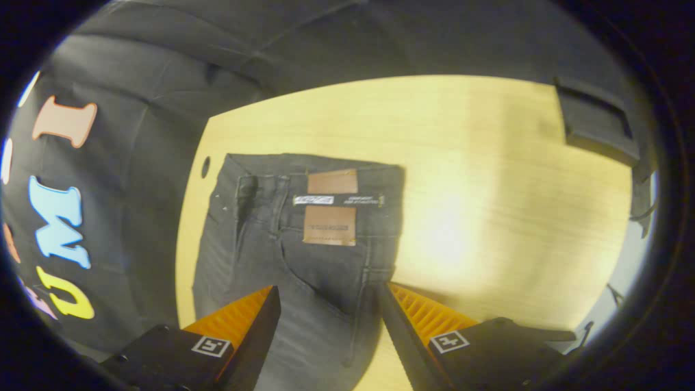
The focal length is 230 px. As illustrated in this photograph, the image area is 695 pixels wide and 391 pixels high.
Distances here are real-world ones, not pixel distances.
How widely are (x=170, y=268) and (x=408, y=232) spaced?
84.9 centimetres

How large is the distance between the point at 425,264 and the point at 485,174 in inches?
2.97

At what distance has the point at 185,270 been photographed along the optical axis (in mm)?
435

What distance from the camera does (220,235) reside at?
28.2 centimetres

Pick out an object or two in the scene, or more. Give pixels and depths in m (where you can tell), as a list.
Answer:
- waist [314,164]: 0.192 m
- black box [598,123]
- jeans [300,274]: 0.162 m

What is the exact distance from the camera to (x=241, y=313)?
0.302 ft

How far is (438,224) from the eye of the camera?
0.130 m

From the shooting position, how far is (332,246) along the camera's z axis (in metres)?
0.153

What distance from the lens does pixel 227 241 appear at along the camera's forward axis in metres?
0.261

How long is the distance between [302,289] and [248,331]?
86 mm

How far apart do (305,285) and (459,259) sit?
0.117 meters

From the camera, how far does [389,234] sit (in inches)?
5.54

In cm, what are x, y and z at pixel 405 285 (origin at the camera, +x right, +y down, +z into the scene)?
(4.0, 6.8, 13.3)

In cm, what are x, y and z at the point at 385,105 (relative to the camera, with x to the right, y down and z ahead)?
(3.4, -8.7, 17.0)

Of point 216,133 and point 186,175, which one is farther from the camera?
point 186,175

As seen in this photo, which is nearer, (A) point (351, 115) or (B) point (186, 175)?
(A) point (351, 115)

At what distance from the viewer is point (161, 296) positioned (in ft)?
1.728

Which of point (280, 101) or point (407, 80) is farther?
point (280, 101)
